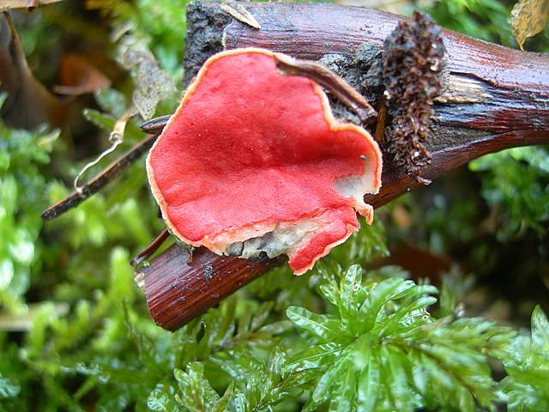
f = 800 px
hey which is further back, the dry plant stem @ (x=99, y=179) or the dark crusty growth @ (x=411, y=90) Looks like the dry plant stem.
How far are the dark crusty growth @ (x=411, y=90) and the dry plant stem @ (x=99, y=179) from each other? Answer in mm. Approximately 64 millimeters.
Would you mind estimating how wide the dry plant stem @ (x=99, y=179) is? Answer in mm. It's about 3 millimeters across.
What's the depth of the scarlet red mushroom in this frame? Answer in mm. Close to 126 millimeters.
Length of the dark crusty growth @ (x=411, y=90)? Answer in mm. I'd say 25 millimeters.
Does a 50 millimeters opening suffice to grasp the scarlet red mushroom across its width? Yes.
open gripper how much for the dark crusty growth @ (x=411, y=90)? Answer in mm. I'd estimate 8 millimeters.
Camera-to-dried leaf @ (x=147, y=81) range? Answer in mm. It's about 157 millimeters away.
